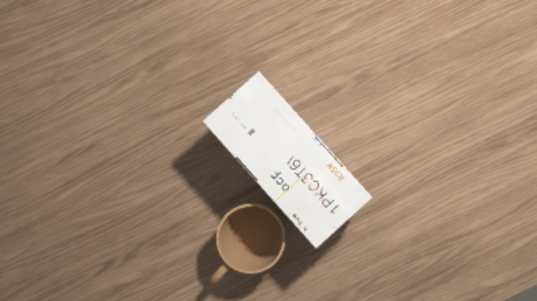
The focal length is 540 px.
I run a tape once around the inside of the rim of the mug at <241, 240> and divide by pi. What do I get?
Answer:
3 inches
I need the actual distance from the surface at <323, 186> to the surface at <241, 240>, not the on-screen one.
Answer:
7 inches
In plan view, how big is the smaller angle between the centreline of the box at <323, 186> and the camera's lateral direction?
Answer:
48°
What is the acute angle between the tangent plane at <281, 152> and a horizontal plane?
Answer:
0°
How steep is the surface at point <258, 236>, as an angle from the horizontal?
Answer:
0°
